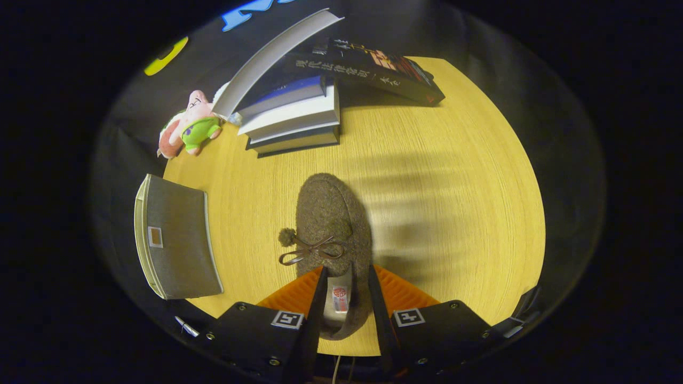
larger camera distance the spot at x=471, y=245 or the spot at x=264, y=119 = The spot at x=264, y=119
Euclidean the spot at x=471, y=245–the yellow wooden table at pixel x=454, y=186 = 0.093 m
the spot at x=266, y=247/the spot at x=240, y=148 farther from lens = The spot at x=240, y=148
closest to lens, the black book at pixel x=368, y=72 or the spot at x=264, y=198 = The black book at pixel x=368, y=72
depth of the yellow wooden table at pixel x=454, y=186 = 0.202 m
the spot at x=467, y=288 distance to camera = 0.165 m
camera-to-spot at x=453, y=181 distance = 0.204 m
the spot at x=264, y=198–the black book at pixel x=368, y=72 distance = 0.280 m
